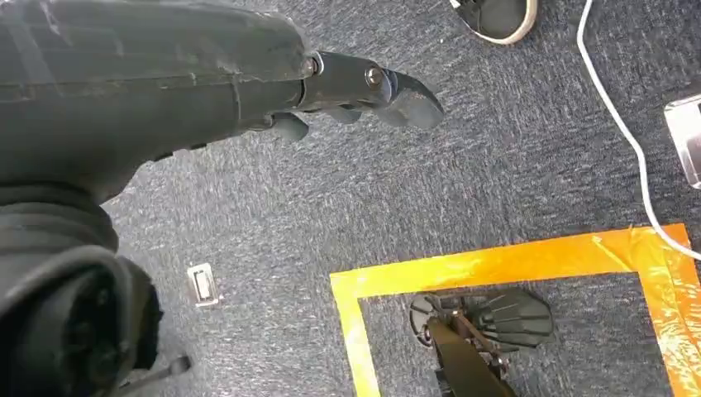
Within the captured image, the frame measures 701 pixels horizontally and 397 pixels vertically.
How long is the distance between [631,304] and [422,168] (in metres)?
0.33

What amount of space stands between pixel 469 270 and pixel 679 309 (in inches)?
9.70

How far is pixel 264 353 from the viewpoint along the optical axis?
31.97 inches

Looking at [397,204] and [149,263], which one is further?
[149,263]

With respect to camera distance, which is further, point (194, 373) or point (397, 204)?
point (194, 373)

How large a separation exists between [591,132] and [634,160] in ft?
0.19

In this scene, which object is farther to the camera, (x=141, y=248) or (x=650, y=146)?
(x=141, y=248)

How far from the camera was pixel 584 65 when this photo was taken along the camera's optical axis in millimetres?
443

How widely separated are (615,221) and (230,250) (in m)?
0.74

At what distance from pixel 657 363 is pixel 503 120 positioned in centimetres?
35.7

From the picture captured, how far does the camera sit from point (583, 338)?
18.35 inches

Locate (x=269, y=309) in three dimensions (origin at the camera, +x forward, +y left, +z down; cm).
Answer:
(78.7, 19.2, 24.4)

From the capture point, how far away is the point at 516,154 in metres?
0.49

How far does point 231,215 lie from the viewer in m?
0.81

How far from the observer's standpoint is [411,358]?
0.62 metres

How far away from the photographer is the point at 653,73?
1.343 ft

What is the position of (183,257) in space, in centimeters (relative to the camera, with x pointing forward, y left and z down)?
(92.9, 45.4, 15.1)

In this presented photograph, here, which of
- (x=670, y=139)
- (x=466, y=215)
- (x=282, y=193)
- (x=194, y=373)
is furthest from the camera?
(x=194, y=373)

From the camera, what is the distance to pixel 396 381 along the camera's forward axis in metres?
0.64

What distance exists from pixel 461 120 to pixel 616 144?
196 millimetres

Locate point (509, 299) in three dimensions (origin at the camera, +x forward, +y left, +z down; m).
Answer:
(0.505, -0.220, 0.143)

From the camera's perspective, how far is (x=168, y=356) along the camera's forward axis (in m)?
1.02

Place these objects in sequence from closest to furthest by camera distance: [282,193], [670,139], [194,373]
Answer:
[670,139]
[282,193]
[194,373]
